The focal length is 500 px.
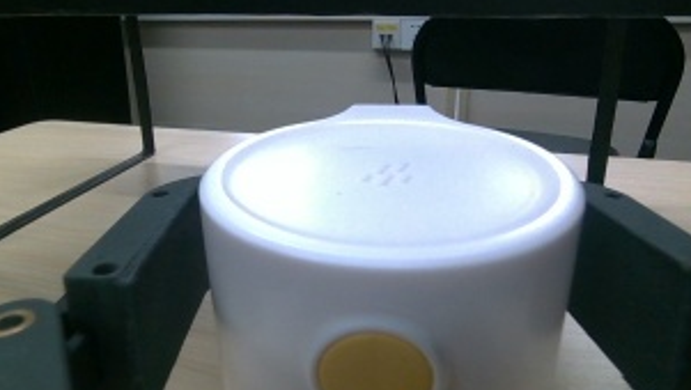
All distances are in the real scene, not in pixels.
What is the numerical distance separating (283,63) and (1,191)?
1.25 metres

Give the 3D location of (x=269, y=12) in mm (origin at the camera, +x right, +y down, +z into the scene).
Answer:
(-39, -94, 252)

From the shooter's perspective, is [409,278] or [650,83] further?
[650,83]

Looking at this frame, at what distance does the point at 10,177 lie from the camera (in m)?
0.51

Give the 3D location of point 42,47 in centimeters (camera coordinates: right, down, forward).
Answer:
(-91.2, -44.6, 145.7)

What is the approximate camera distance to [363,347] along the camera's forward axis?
0.06 m

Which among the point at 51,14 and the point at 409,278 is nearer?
the point at 409,278

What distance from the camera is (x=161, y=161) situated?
544mm

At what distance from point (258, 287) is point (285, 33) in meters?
1.63

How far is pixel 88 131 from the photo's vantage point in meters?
0.65

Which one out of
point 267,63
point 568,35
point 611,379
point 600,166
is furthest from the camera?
point 267,63

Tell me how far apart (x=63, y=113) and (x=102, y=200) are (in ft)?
4.29

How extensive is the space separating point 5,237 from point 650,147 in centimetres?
108.5

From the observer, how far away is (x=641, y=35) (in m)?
0.84

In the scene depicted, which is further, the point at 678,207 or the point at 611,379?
the point at 678,207

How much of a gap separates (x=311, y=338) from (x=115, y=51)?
168.2cm

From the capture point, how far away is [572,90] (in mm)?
933

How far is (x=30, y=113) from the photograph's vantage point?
1.53 meters

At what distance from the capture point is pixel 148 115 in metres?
0.55

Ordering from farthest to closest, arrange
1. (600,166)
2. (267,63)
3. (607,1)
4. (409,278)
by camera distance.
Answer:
(267,63), (600,166), (607,1), (409,278)

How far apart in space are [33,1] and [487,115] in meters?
1.39

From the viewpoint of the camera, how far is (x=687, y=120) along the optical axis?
4.720 ft

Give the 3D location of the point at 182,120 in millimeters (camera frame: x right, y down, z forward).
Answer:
(-603, -277, 1825)
